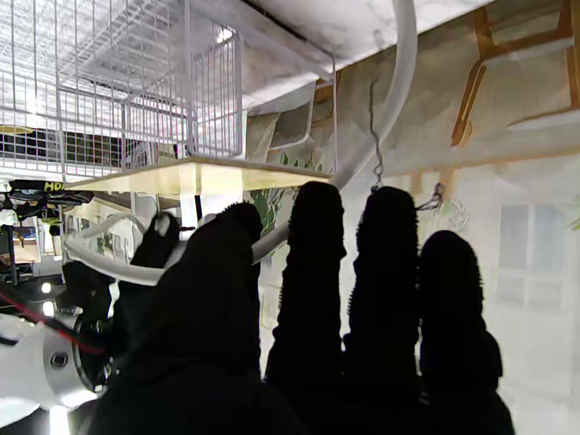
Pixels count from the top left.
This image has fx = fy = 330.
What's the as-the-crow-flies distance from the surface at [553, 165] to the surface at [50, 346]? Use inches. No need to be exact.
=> 24 inches
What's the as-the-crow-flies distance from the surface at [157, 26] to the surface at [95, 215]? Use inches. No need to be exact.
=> 95 inches
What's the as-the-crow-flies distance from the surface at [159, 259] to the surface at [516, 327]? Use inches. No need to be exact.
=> 20 inches
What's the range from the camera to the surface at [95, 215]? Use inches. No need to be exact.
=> 97 inches
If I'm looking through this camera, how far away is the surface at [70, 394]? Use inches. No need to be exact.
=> 10 inches
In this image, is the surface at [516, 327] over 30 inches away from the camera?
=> no
